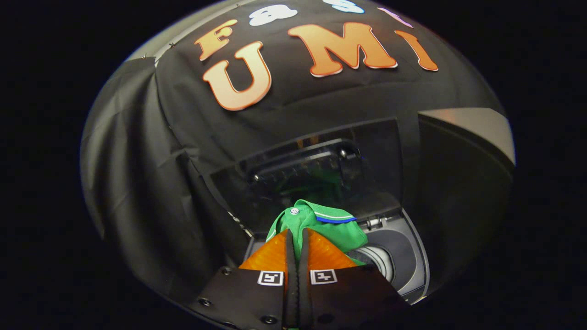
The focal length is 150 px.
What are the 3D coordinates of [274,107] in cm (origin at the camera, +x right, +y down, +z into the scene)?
(-9.2, -26.7, 52.6)

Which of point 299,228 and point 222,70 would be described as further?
point 222,70

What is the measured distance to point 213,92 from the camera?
507mm

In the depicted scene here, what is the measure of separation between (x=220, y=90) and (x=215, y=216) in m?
0.759

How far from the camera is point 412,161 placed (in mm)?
543

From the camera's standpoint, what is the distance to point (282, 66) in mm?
427

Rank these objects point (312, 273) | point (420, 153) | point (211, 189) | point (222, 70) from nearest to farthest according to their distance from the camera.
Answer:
1. point (312, 273)
2. point (222, 70)
3. point (420, 153)
4. point (211, 189)

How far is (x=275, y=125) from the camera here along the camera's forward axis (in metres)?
0.564

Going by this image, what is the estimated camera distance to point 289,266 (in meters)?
0.073

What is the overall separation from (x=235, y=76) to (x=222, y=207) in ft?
2.601

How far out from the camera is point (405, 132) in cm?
49.0

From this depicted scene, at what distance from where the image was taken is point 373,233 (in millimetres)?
265

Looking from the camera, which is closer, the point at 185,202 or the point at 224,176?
the point at 224,176

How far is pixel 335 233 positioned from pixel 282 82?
1.852ft

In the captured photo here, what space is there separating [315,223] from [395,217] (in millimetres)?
251

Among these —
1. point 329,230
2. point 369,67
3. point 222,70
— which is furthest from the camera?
point 222,70

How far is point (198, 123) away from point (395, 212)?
883mm

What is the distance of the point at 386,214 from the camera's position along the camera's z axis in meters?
0.269

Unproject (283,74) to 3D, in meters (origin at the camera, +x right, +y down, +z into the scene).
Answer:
(-0.053, -0.401, 0.448)

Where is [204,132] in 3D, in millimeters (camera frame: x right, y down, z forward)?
(-468, -205, 615)

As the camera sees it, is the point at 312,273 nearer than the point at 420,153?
Yes

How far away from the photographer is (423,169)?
54.8 cm

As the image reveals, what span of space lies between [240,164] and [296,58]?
0.495 meters
